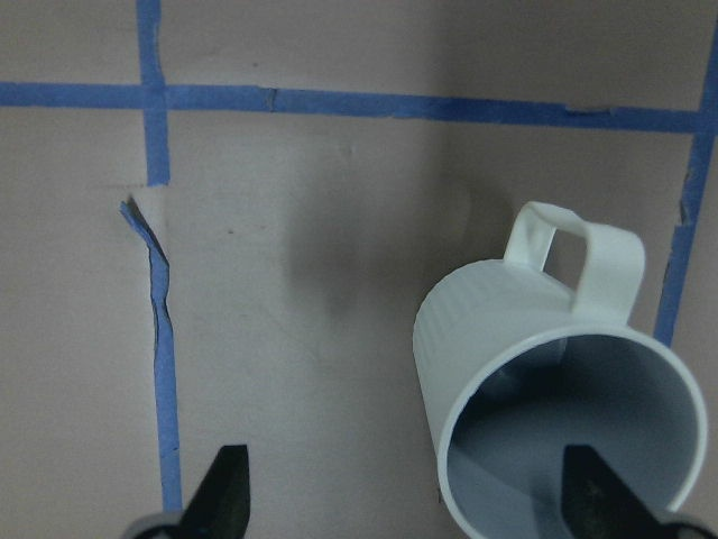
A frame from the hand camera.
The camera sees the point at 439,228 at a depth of 235 mm.
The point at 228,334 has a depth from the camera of 244 mm.
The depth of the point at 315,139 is 223 mm.
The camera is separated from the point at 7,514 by 266 mm.
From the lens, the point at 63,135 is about 219 mm away.
